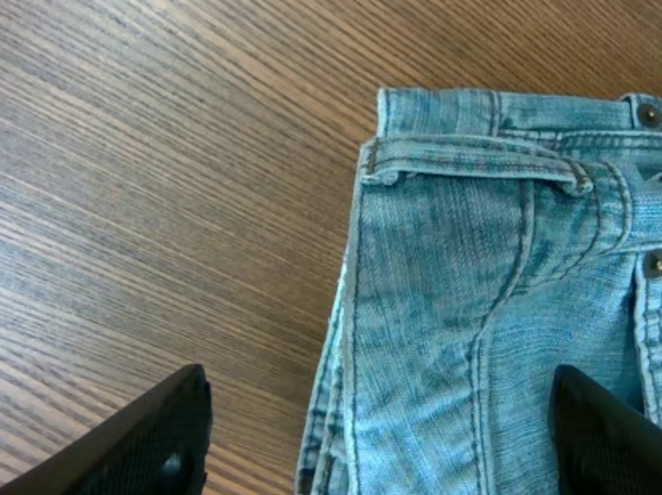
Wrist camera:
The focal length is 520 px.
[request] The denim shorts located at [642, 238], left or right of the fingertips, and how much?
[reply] From here, 0.095 m right.
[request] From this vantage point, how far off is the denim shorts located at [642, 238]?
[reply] Depth: 0.190 m.
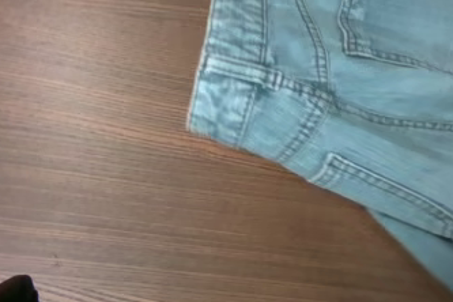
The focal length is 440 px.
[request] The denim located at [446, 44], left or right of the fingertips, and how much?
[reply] From here, 0.158 m right.
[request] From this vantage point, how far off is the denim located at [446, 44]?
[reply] Depth: 0.363 m.
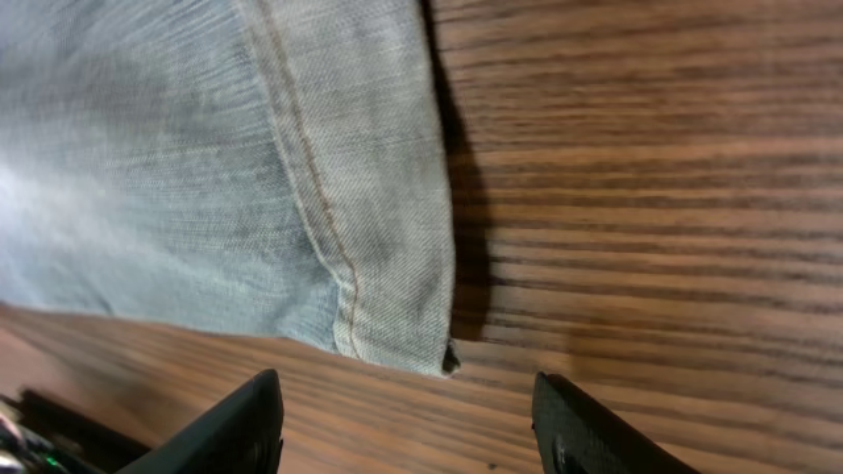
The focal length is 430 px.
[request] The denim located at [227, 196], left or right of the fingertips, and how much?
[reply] From here, 0.050 m left.
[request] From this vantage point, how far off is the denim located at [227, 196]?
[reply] Depth: 0.111 m.
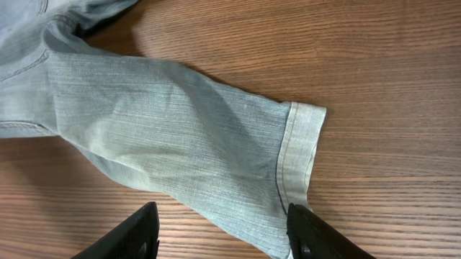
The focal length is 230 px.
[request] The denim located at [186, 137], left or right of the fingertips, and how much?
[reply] From here, 0.043 m left.
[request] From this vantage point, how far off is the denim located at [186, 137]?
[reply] Depth: 0.236 m.
